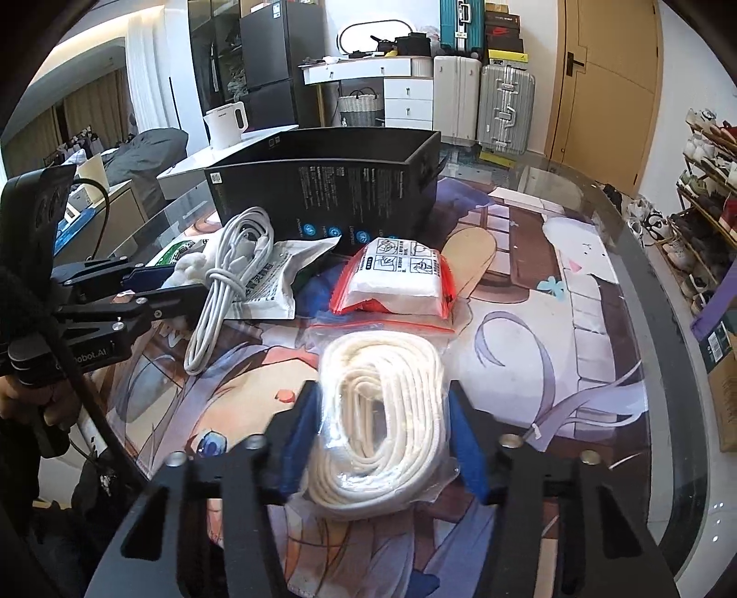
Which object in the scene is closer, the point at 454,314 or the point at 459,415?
the point at 459,415

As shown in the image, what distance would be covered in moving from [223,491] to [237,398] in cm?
8.6

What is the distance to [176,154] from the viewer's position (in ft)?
4.073

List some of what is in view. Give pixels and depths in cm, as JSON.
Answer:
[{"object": "red-edged packet", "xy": [396, 276], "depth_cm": 15.2}, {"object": "black box", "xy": [323, 189], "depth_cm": 16.5}]

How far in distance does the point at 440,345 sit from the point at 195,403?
0.140 metres

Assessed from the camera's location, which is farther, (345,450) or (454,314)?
(454,314)

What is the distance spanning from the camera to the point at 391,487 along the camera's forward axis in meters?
0.087

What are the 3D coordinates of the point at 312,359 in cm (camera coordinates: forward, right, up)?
(14.7, -3.7, -2.1)

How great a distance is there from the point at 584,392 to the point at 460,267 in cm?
12.0

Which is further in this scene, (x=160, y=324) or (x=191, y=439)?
(x=160, y=324)

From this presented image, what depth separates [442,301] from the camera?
146 millimetres

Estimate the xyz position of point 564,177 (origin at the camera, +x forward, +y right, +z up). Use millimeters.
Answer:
(386, 329, 256)

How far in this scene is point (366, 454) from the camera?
100mm

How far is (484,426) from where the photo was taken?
0.271ft

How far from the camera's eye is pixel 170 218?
0.310 m

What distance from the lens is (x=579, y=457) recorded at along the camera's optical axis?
6.1cm

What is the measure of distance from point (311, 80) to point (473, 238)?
7.448ft

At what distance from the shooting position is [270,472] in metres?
0.065
